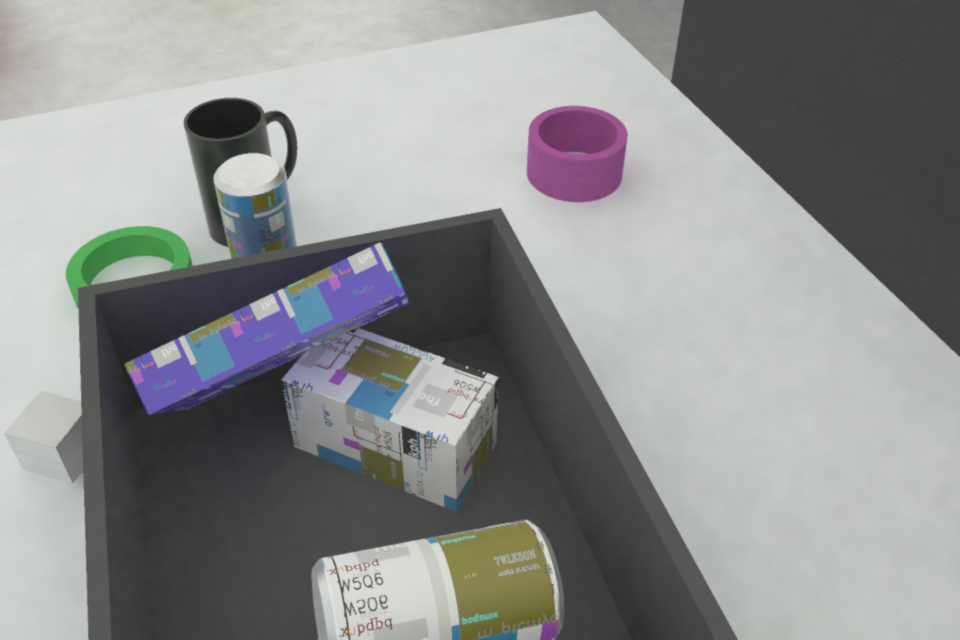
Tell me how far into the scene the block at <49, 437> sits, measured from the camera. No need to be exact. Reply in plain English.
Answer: It's roughly 0.66 m from the lens.
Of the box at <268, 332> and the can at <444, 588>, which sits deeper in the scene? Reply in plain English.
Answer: Probably the box.
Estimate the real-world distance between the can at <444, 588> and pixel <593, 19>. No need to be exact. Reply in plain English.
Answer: I get 0.88 m.
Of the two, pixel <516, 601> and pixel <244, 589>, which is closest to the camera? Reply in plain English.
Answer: Pixel <516, 601> is in front.
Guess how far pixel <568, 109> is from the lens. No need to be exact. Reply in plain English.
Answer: About 0.95 m from the camera.
